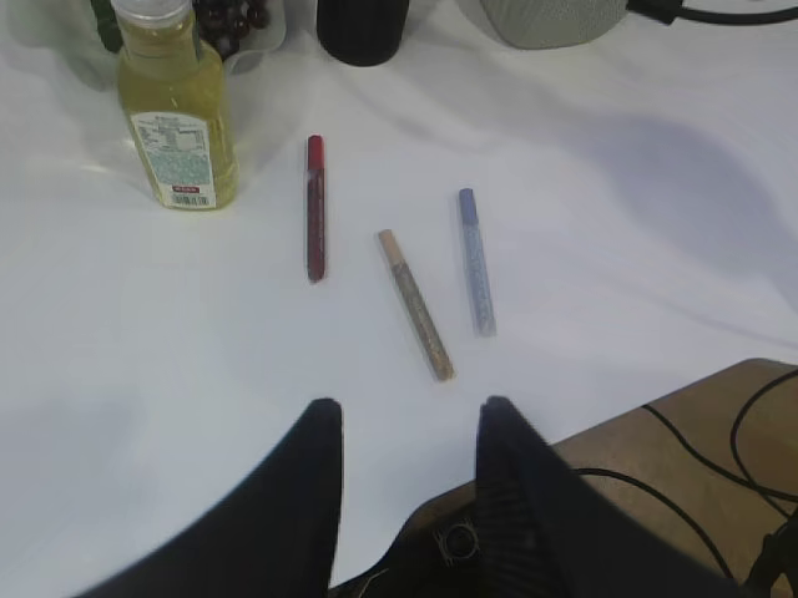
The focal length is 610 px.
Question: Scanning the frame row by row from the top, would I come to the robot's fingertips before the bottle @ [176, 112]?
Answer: No.

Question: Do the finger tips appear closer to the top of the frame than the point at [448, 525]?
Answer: Yes.

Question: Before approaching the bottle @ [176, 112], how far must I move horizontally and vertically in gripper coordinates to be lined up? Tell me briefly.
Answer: Move 137 millimetres left and 33 millimetres up.

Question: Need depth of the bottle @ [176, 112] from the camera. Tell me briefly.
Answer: It's about 369 millimetres away.

